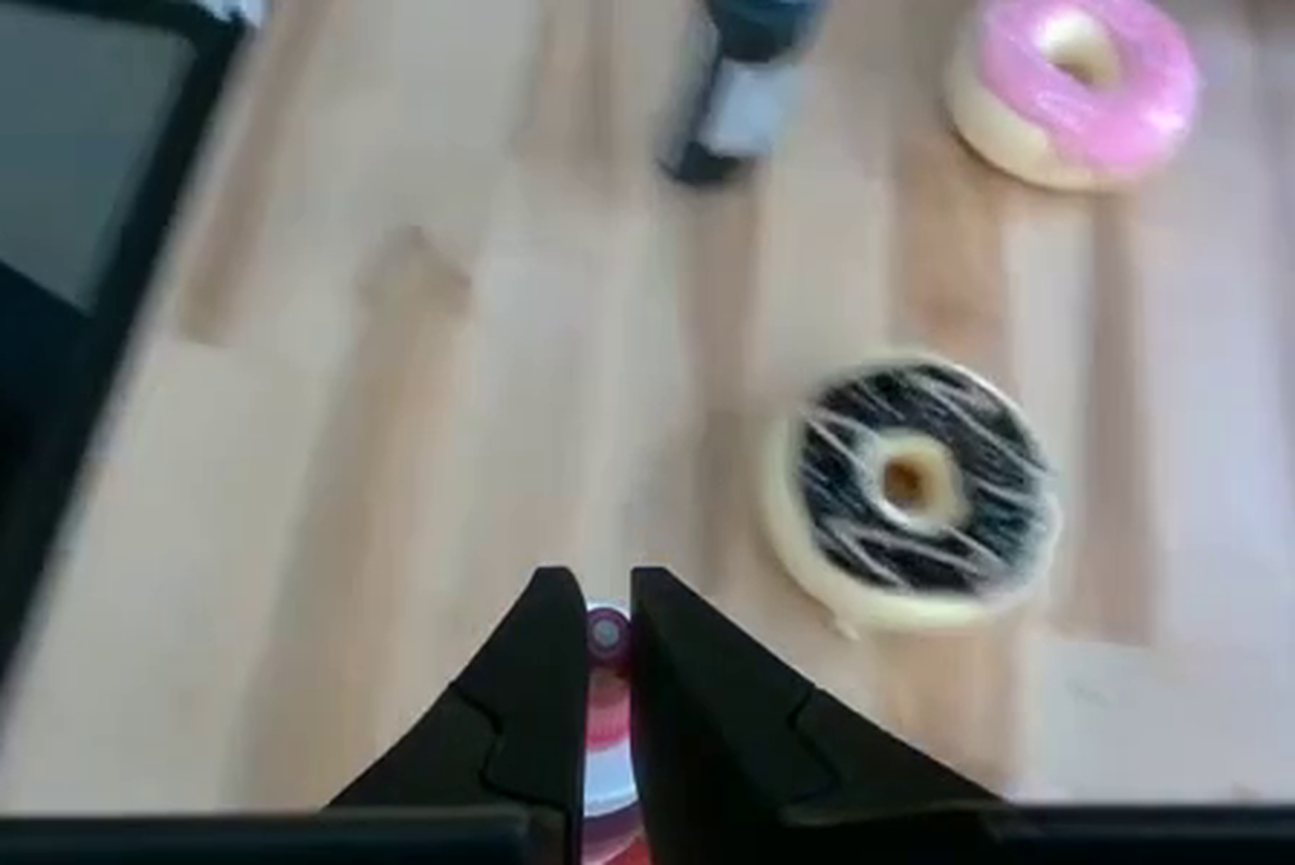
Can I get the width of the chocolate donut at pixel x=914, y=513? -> 7.8 centimeters
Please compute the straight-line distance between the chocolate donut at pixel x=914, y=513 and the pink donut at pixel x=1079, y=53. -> 18.8 centimeters
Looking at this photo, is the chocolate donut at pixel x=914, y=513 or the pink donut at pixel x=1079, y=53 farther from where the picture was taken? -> the pink donut
